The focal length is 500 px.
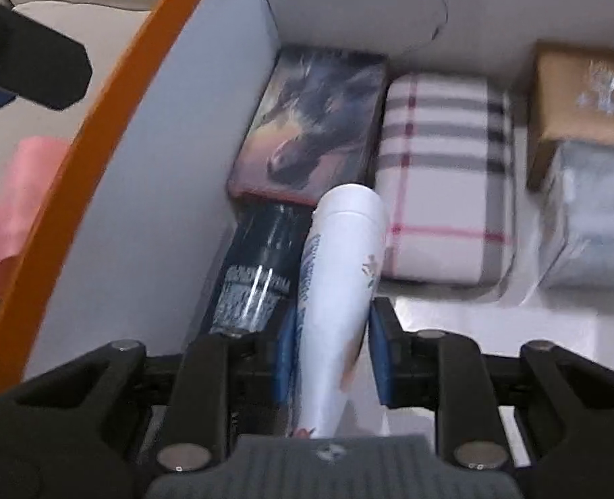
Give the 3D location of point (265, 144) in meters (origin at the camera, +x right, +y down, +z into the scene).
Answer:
(-0.019, -0.048, 0.227)

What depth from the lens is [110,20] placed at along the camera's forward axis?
0.345 m

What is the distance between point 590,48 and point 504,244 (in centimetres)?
9.7

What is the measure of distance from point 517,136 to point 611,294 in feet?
0.297

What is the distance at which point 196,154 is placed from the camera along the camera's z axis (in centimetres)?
20.1

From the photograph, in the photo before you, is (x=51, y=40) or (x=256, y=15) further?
(x=256, y=15)

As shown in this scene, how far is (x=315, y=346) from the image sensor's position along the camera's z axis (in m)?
0.123

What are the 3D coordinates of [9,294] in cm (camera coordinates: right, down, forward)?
(-8.4, 1.5, 12.4)

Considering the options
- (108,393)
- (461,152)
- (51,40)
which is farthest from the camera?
(461,152)

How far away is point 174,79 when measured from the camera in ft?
0.578

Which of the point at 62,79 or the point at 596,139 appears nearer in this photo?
the point at 62,79

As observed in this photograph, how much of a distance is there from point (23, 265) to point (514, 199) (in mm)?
193

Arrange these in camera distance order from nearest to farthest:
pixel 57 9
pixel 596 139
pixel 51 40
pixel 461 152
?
pixel 51 40 → pixel 596 139 → pixel 461 152 → pixel 57 9

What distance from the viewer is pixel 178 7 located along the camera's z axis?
0.168m

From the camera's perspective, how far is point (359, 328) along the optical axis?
128mm

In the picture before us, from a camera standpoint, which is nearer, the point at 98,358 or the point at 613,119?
the point at 98,358

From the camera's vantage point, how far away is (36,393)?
2.76 inches

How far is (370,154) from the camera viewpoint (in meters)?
0.226

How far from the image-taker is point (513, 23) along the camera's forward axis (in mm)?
186

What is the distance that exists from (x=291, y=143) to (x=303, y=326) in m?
0.116

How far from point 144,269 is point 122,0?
0.308 metres

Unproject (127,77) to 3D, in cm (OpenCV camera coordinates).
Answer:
(-6.2, -5.7, 15.5)
